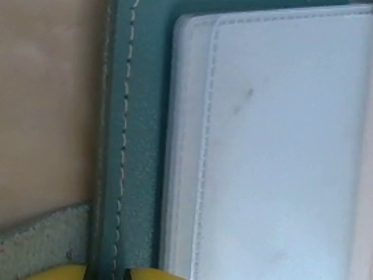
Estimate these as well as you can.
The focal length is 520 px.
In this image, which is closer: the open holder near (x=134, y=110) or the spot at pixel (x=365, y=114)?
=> The open holder near (x=134, y=110)
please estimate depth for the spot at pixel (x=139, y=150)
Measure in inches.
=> 3.5 in
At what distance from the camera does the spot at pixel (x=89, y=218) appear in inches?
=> 3.6 in
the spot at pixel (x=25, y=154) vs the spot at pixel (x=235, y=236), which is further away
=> The spot at pixel (x=235, y=236)
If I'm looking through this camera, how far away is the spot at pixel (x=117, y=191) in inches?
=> 3.5 in
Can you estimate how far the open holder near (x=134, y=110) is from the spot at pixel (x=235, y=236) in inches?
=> 1.4 in
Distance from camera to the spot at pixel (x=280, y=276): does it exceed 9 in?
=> No
